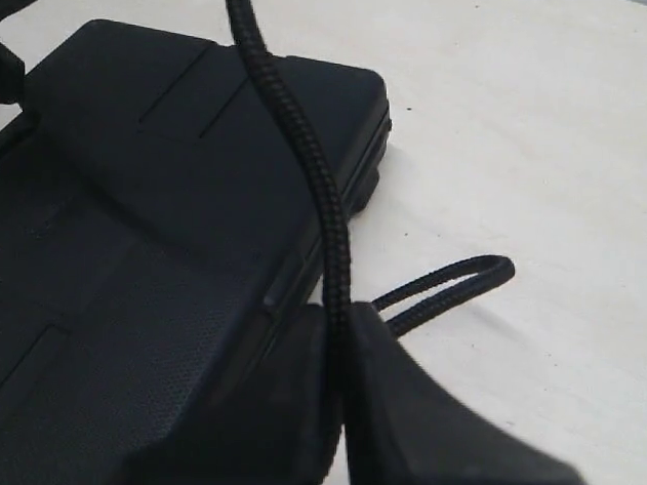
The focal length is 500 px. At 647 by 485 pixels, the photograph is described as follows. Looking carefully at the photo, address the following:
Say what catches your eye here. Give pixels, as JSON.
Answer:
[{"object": "single strand", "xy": [314, 182]}]

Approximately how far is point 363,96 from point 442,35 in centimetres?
14.8

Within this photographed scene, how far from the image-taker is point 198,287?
0.206 metres

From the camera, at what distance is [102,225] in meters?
0.228

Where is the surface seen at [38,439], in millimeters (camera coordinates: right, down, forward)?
(-99, 68, 180)

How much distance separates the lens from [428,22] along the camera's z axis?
382mm

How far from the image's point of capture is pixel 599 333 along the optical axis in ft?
0.774

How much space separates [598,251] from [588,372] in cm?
6.6

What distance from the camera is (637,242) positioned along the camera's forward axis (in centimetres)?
25.9

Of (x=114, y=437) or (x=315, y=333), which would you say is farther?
(x=114, y=437)

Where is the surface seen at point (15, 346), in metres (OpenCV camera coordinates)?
(-0.120, 0.040, 0.200)

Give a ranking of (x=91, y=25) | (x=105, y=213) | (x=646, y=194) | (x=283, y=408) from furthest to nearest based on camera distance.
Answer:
1. (x=91, y=25)
2. (x=646, y=194)
3. (x=105, y=213)
4. (x=283, y=408)

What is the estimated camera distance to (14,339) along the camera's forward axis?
0.202 metres

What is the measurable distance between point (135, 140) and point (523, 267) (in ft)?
0.681

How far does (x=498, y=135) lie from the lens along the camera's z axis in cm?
31.0

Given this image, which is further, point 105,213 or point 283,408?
point 105,213

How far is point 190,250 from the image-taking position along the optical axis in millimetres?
216

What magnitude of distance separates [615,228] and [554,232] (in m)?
0.031
